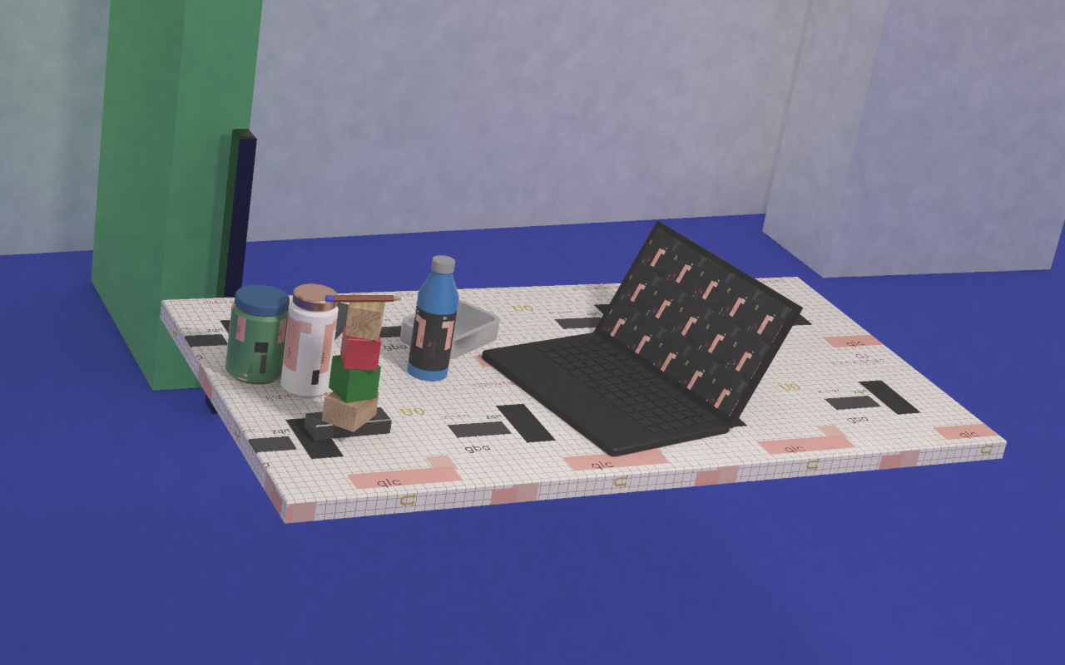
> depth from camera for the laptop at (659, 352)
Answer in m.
About 2.68 meters.
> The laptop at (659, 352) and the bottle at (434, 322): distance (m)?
About 0.34 meters.
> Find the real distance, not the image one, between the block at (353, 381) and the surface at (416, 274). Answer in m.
About 2.78 meters.
